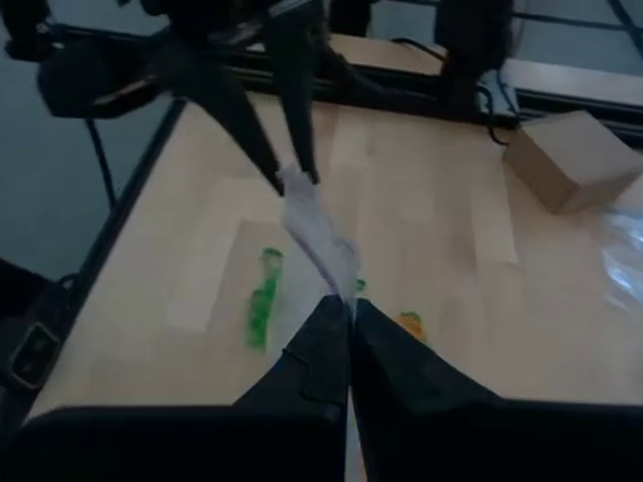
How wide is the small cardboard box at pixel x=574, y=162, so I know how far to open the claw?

approx. 127 millimeters

